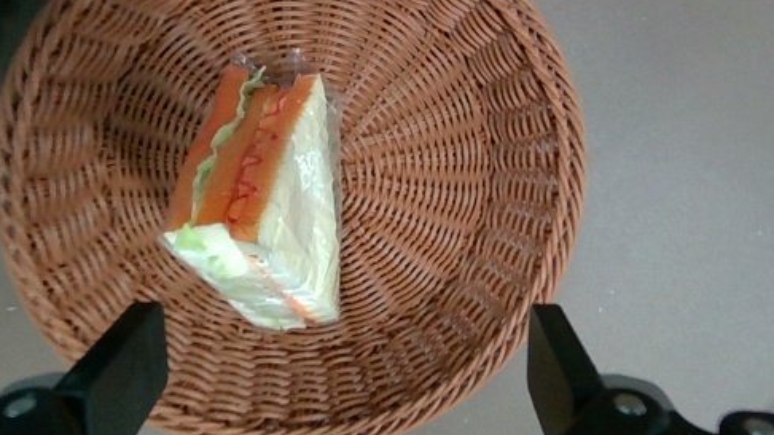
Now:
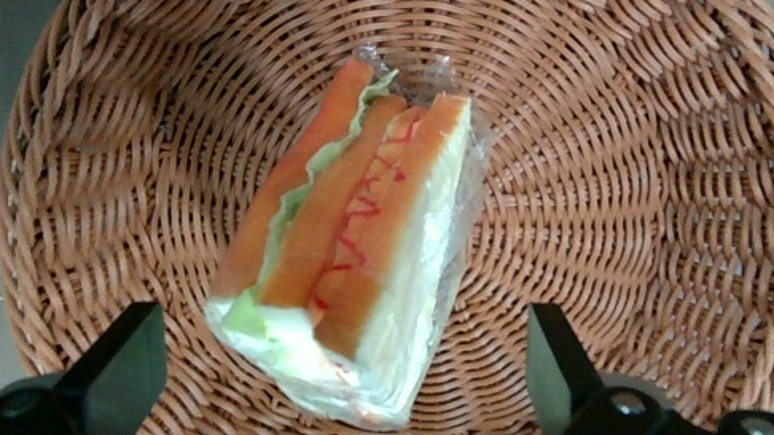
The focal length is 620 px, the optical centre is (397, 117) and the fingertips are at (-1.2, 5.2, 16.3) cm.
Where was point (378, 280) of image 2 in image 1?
[266, 198]
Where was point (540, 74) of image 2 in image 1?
[370, 45]
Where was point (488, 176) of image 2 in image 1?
[350, 126]
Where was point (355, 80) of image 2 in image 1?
[236, 80]
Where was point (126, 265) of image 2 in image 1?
[103, 255]
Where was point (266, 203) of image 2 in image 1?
[188, 173]
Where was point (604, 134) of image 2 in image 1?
[427, 77]
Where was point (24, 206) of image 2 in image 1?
[17, 224]
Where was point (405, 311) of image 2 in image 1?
[294, 218]
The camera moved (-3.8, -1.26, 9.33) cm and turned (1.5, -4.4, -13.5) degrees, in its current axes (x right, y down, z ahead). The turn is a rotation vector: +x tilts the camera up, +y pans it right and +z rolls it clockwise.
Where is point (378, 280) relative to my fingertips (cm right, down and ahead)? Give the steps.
In image 1: (266, 198)
Lens distortion: small
With the camera's turn undone = (266, 198) rotated by (-1.5, 4.4, 13.5) degrees = (297, 186)
Shift in y = 186 - 280 = -94 px
Pixels from centre = 186 - 117 = 69 px
Depth = (focal length * move down - pixels from centre * move ahead) / shift = (620 * (-1.26) - 69 * 9.33) / (-94) = (-781.2 - 643.77) / (-94) = -1424.97 / (-94) = 15.2 cm
Right of the camera = (x - centre x) * depth / focal length = (378 - 397) * 15.2 / 620 = -0.5 cm
Down from the camera = (y - centre y) * depth / focal length = (280 - 117) * 15.2 / 620 = 4.0 cm
Offset = (right, down, depth) - fingertips = (-0.5, 4.0, 15.2) - (-1.2, 5.2, 16.3) = (0.7, -1.2, -1.1) cm
Would closing now pinch that exact spot? maybe
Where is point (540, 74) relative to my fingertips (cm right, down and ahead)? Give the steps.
In image 1: (370, 45)
Lens distortion: small
With the camera's turn undone = (370, 45) rotated by (-1.5, 4.4, 13.5) degrees = (433, 63)
Shift in x = 433 - 540 = -107 px
Pixels from centre = 433 - 397 = 36 px
Depth = (focal length * move right - pixels from centre * move ahead) / shift = (620 * (-3.8) - 36 * 9.33) / (-107) = (-2356 - 335.88) / (-107) = -2691.88 / (-107) = 25.2 cm
Right of the camera = (x - centre x) * depth / focal length = (540 - 397) * 25.2 / 620 = 5.8 cm
Down from the camera = (y - centre y) * depth / focal length = (74 - 117) * 25.2 / 620 = -1.7 cm
Offset = (right, down, depth) - fingertips = (5.8, -1.7, 25.2) - (-1.2, 5.2, 16.3) = (7.0, -6.9, 8.9) cm
Would closing now pinch that exact spot? no
